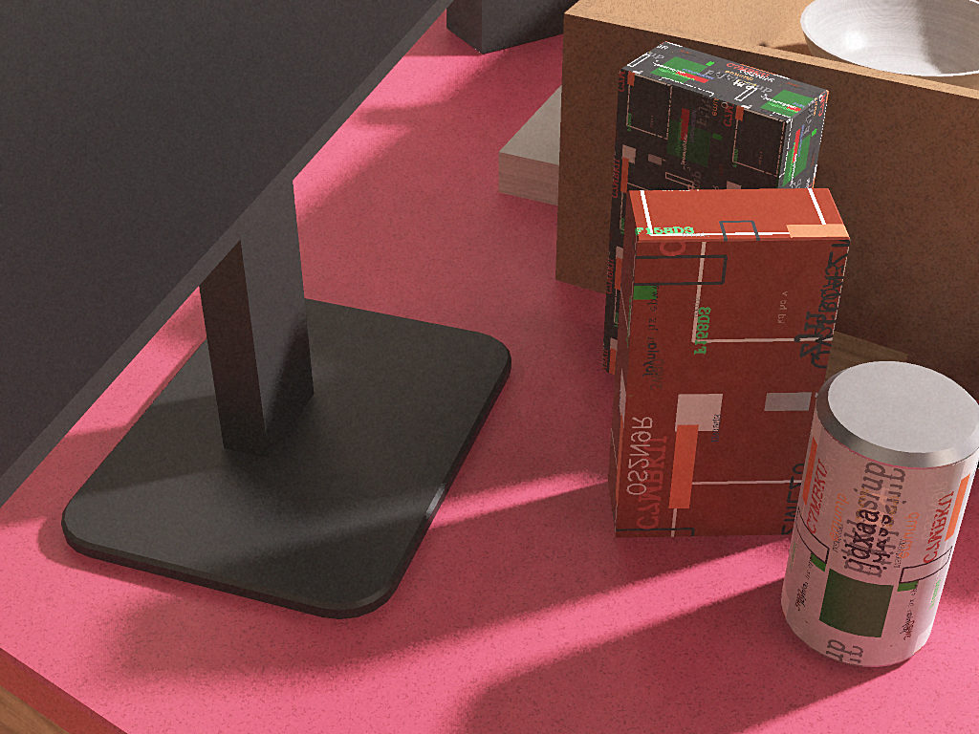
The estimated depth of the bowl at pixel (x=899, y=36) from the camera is 108.0 cm.
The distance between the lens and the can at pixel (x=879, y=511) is 54.8 cm.
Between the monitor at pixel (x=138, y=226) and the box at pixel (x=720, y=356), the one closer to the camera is the monitor.
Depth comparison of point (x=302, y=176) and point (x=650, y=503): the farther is point (x=302, y=176).
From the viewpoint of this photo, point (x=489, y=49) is 109.7 cm away.
